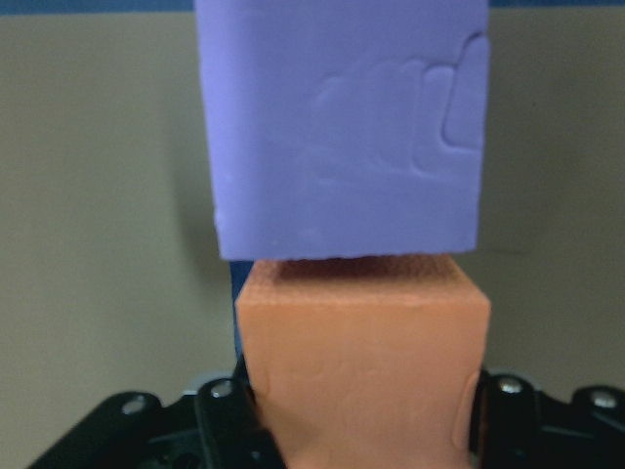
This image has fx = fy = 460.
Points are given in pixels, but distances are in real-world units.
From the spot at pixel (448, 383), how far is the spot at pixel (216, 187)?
7.0 cm

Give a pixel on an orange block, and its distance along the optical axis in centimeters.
(361, 362), 10.9 cm

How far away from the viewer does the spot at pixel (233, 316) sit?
17.6 cm

